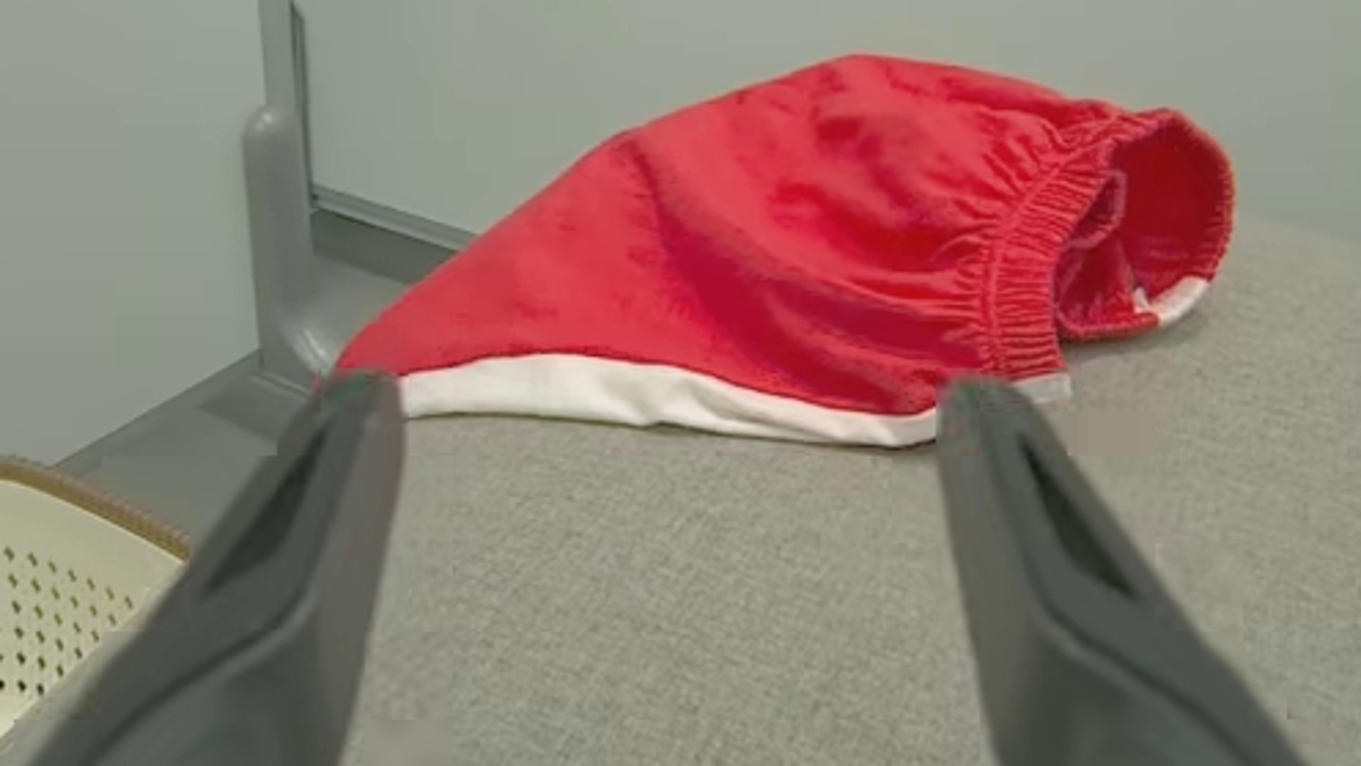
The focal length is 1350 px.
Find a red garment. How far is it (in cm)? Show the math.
Location: (841, 242)
Endpoints: (498, 225), (1210, 272)
Size in pixels = √((1210 − 498)² + (272 − 225)²) = 714 px
Real size ≈ 22.8 cm
Depth = focal length × real size ÷ size in pixels = 1350 × 22.8 ÷ 714 = 43.1 cm
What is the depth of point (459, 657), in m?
0.298
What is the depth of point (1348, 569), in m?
0.321
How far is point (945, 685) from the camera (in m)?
0.289
